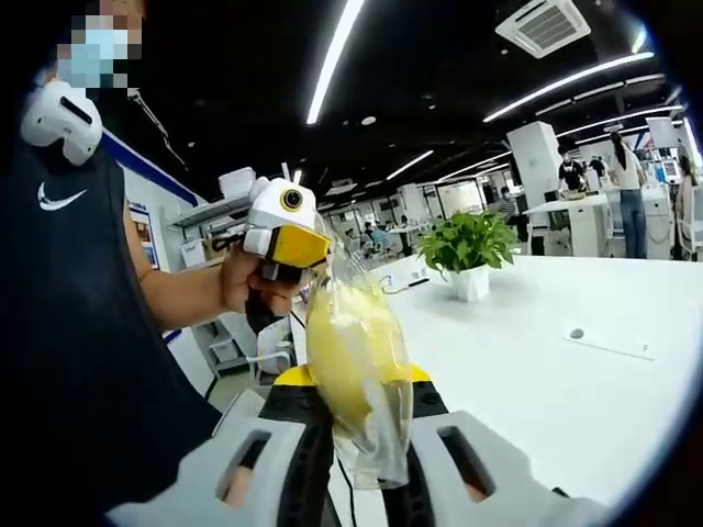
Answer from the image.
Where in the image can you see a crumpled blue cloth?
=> Not visible
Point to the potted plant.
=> <470, 255>
